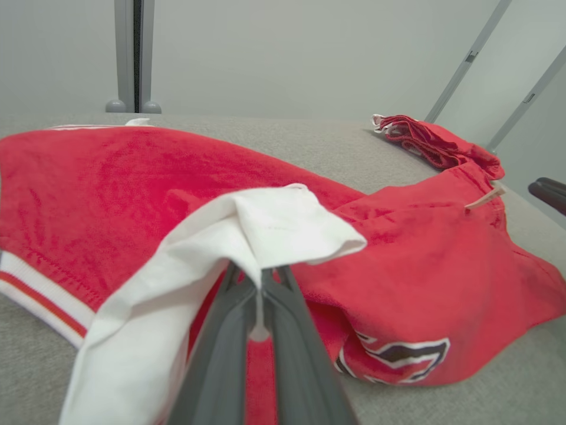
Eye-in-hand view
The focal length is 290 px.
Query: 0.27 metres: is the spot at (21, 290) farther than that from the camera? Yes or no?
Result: no
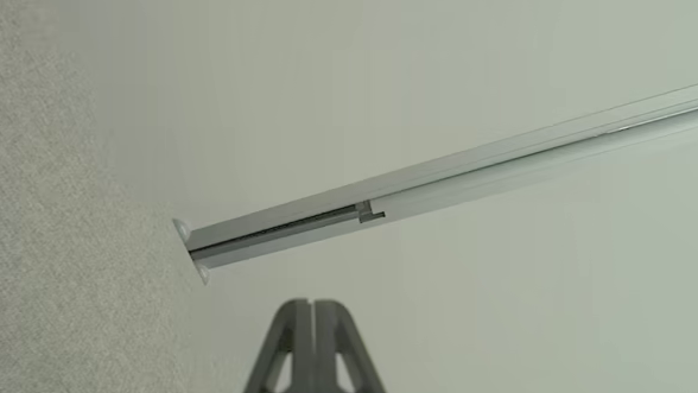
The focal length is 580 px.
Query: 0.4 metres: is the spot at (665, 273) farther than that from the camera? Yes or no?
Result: yes
